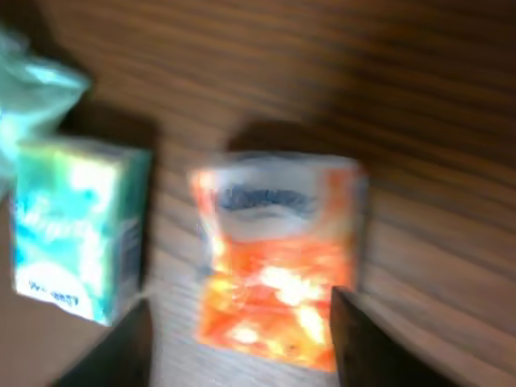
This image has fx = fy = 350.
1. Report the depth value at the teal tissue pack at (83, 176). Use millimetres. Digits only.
133
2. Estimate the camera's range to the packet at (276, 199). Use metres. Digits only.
0.110
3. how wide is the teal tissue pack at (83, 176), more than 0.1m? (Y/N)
N
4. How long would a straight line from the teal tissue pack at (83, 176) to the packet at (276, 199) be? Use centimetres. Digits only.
7.5
